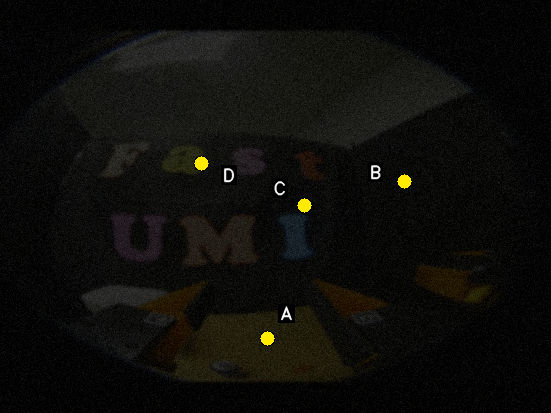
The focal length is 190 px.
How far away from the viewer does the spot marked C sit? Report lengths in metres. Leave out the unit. 0.940
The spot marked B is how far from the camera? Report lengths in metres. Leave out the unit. 0.721
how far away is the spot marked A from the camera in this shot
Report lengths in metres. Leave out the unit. 0.534
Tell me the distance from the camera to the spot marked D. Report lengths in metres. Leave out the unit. 0.868
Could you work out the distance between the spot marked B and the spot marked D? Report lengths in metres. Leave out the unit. 1.039
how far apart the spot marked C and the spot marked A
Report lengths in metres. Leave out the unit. 0.743
